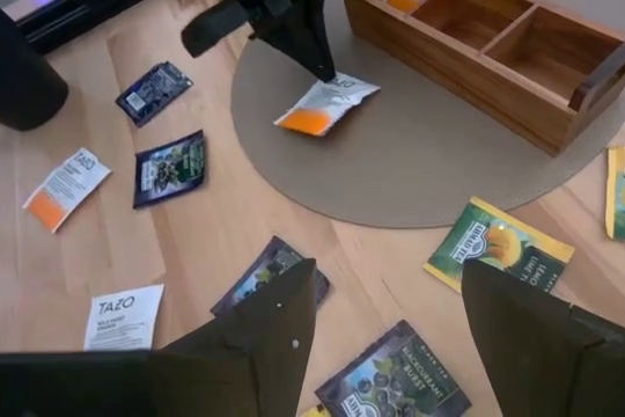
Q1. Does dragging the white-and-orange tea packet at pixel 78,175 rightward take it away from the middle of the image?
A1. No

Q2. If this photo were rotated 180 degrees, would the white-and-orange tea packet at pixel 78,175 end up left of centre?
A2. No

